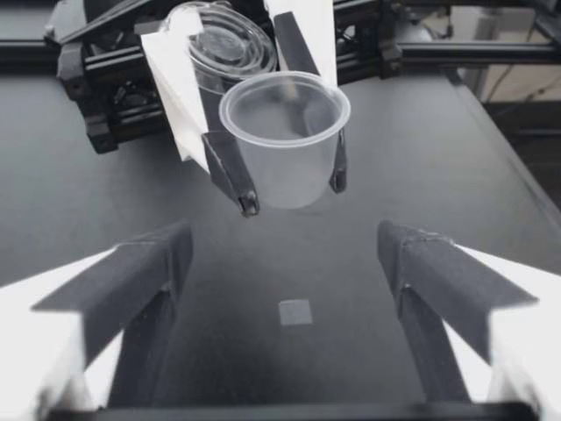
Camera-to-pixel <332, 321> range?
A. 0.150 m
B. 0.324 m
B
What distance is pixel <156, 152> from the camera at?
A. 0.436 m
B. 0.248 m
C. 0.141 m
A
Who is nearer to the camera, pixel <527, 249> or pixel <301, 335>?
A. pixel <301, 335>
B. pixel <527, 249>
A
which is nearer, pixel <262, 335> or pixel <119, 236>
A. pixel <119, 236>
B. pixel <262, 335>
B
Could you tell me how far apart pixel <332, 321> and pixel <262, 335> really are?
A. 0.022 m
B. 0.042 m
B
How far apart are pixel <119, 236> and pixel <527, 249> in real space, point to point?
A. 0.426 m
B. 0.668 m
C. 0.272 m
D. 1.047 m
C
